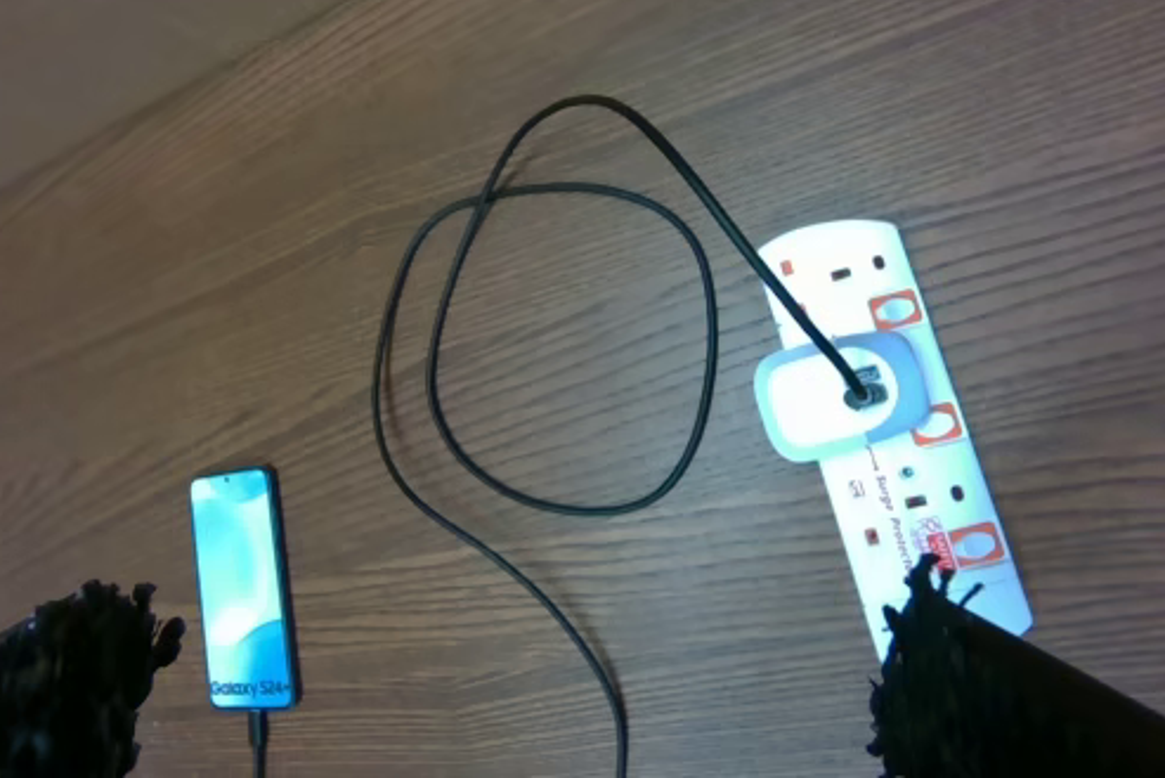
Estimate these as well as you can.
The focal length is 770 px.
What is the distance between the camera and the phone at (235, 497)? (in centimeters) 52.9 centimeters
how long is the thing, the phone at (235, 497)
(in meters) 0.157 meters
